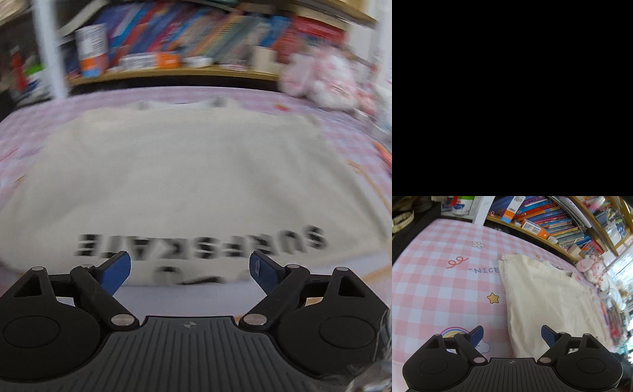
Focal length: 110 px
The image puts the cream garment at 545,298 at a depth of 29.7 centimeters.
From where the picture was taken, the point at 504,335 is about 19.4 centimeters away.
From the pink checked bed sheet at 437,286 to the cream garment at 545,298 it is 26.2 centimeters.
When the white post at 483,209 and the wooden bookshelf at 558,248 are compared by distance to the camera, the closer is the white post.
Between the wooden bookshelf at 558,248 and the point at 437,321, the distance is 61.4 centimeters.
From the lens, the pink checked bed sheet at 437,286 is about 17.6 centimeters away.
From the camera's viewpoint, the farther of the point at 437,321 and the point at 508,255 is the point at 508,255.
